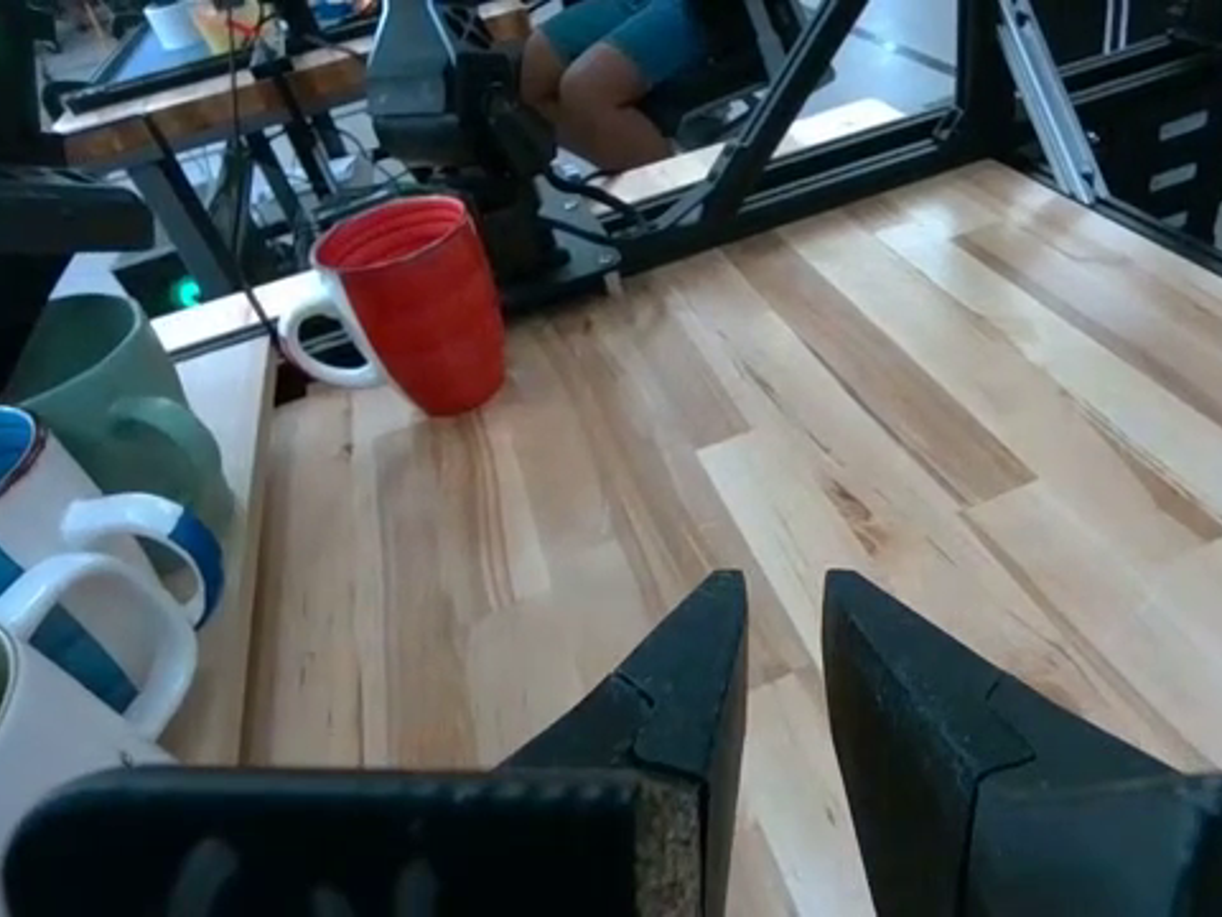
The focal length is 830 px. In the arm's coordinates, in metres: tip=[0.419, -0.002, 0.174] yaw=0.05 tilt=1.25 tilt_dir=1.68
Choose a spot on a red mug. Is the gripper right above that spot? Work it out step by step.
Red mug: pixel (403, 268)
Spot straight below the gripper: below the picture
Gap right in the picture ≈ -0.188 m
Gap up in the picture ≈ 0.319 m
Picture right, in the arm's axes = (cos(yaw), sin(yaw)) = (cos(0.05), sin(0.05)) = (0.999, 0.050)
Picture up, in the arm's axes = (-sin(yaw), cos(yaw)) = (-0.050, 0.999)
Move = gap right · picture right + gap up · picture up = -0.188 · (0.999, 0.050) + 0.319 · (-0.050, 0.999) = (-0.204, 0.309) m
New position = tip + move = (0.419, -0.002) + (-0.204, 0.309) = (0.215, 0.307) m
Length of the move = √((-0.204)² + 0.309²) = 0.370 m
Lined up (within 0.02 m)? 0.370 ≥ 0.02, so no
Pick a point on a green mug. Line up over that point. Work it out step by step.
Green mug: pixel (92, 378)
Spot straight below the gripper: below the picture
Gap right in the picture ≈ -0.245 m
Gap up in the picture ≈ 0.176 m
Picture right, in the arm's axes = (cos(yaw), sin(yaw)) = (cos(0.05), sin(0.05)) = (0.999, 0.050)
Picture up, in the arm's axes = (-sin(yaw), cos(yaw)) = (-0.050, 0.999)
Move = gap right · picture right + gap up · picture up = -0.245 · (0.999, 0.050) + 0.176 · (-0.050, 0.999) = (-0.254, 0.164) m
New position = tip + move = (0.419, -0.002) + (-0.254, 0.164) = (0.165, 0.162) m
Length of the move = √((-0.254)² + 0.164²) = 0.302 m
Lined up before moving (within 0.02 m)? 0.302 ≥ 0.02, so no
